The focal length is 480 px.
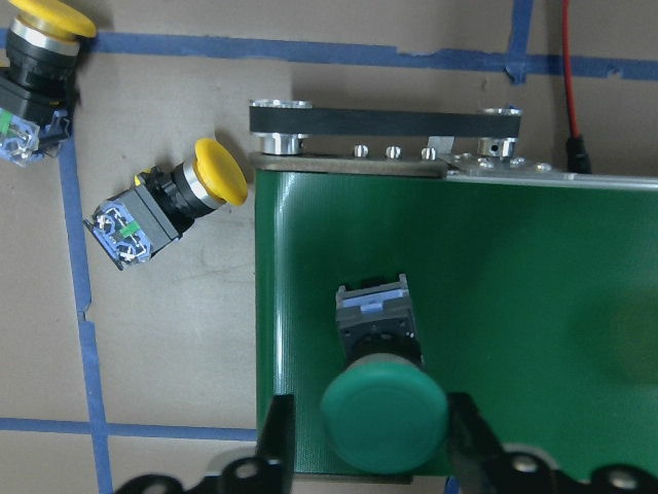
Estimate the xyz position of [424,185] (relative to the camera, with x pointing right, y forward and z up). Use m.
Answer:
(0.038, 0.195, 0.026)

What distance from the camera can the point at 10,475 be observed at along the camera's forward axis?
0.329 metres

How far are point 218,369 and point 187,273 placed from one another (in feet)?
0.219

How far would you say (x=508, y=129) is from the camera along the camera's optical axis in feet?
0.718

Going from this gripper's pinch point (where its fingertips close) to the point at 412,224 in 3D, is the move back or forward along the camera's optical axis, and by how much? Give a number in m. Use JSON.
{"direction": "forward", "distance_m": 0.040}

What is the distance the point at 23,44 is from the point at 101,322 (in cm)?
15.8

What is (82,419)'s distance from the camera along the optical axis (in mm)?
315

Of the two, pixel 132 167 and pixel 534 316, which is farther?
pixel 132 167

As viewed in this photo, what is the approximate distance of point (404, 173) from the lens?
0.639 ft

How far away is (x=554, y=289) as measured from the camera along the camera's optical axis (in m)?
0.209

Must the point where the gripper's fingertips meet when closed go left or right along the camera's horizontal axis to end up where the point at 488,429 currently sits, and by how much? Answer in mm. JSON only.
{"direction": "right", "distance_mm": 30}

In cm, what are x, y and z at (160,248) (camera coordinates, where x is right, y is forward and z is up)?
(-9.1, 25.3, 0.0)

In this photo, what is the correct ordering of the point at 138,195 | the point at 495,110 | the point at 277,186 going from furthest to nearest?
the point at 138,195 → the point at 495,110 → the point at 277,186

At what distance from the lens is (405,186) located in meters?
0.195

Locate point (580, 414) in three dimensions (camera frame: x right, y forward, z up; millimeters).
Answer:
(119, 228, -79)

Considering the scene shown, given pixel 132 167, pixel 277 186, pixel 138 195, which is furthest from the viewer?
pixel 132 167

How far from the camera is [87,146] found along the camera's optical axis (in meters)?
0.262

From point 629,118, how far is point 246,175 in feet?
0.694

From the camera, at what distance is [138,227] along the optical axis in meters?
0.246

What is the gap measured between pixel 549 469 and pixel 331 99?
201 millimetres

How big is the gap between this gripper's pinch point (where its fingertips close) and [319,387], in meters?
0.065

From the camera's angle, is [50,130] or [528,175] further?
[50,130]

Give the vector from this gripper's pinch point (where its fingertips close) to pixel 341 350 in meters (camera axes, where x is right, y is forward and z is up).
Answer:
(-0.008, 0.057, 0.011)

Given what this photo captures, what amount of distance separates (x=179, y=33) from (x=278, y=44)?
0.166 feet

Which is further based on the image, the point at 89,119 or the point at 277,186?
the point at 89,119

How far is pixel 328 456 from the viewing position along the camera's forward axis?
0.233m

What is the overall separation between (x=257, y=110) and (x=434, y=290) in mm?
107
